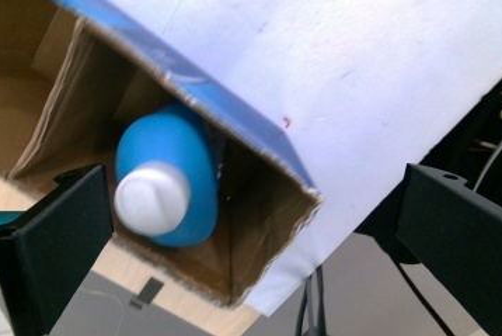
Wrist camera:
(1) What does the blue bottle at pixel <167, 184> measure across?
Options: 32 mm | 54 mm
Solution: 54 mm
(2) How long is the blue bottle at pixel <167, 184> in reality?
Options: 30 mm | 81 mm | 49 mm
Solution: 81 mm
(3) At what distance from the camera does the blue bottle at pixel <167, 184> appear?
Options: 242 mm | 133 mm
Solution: 133 mm
